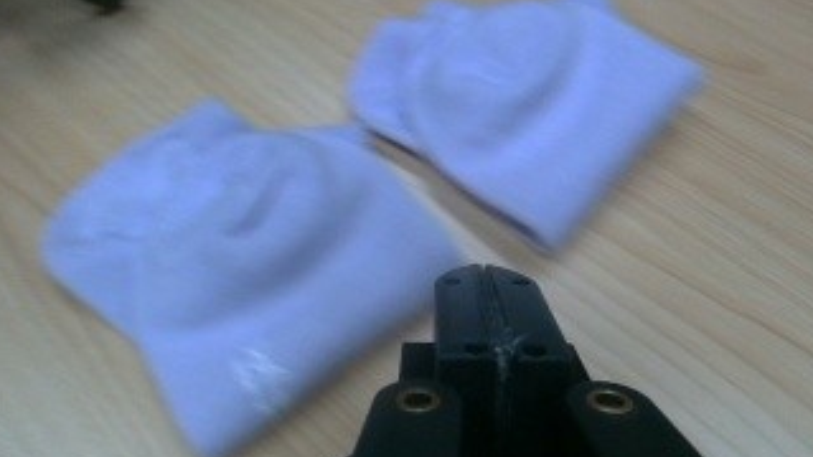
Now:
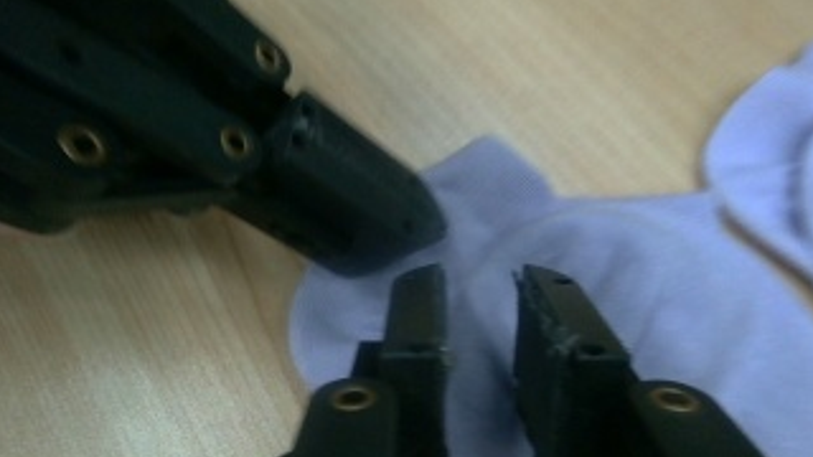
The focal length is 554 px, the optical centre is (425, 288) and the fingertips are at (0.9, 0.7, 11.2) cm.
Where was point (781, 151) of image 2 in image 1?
[393, 73]
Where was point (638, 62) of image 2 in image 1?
[307, 34]
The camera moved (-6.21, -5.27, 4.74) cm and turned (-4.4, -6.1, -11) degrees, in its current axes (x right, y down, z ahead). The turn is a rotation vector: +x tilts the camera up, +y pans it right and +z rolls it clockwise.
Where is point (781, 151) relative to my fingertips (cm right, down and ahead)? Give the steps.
In image 1: (393, 73)
Lens distortion: small
With the camera's turn undone = (393, 73) rotated by (4.4, 6.1, 11) degrees = (499, 25)
Parallax in x = 499 - 781 = -282 px
Pixels from centre = 499 - 425 = 74 px
Depth = (focal length × move right - pixels from centre × move ahead) / parallax = (554 × (-6.21) - 74 × 4.74) / (-282) = (-3440.34 - 350.76) / (-282) = -3791.1 / (-282) = 13.4 cm
Right of the camera = (x - centre x) × depth / focal length = (781 - 425) × 13.4 / 554 = 8.6 cm
Down from the camera = (y - centre y) × depth / focal length = (151 - 288) × 13.4 / 554 = -3.3 cm
Offset = (right, down, depth) - fingertips = (8.6, -3.3, 13.4) - (0.9, 0.7, 11.2) = (7.7, -4.0, 2.2) cm
Between the fingers? no
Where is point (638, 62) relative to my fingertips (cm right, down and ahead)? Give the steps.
In image 1: (307, 34)
Lens distortion: small
With the camera's turn undone = (307, 34) rotated by (4.4, 6.1, 11) degrees = (419, -29)
Parallax in x = 419 - 638 = -219 px
Pixels from centre = 419 - 425 = -6 px
Depth = (focal length × move right - pixels from centre × move ahead) / parallax = (554 × (-6.21) - (-6) × 4.74) / (-219) = (-3440.34 - (-28.44)) / (-219) = -3411.9 / (-219) = 15.6 cm
Right of the camera = (x - centre x) × depth / focal length = (638 - 425) × 15.6 / 554 = 6.0 cm
Down from the camera = (y - centre y) × depth / focal length = (62 - 288) × 15.6 / 554 = -6.4 cm
Offset = (right, down, depth) - fingertips = (6.0, -6.4, 15.6) - (0.9, 0.7, 11.2) = (5.1, -7.1, 4.4) cm
Between the fingers? no
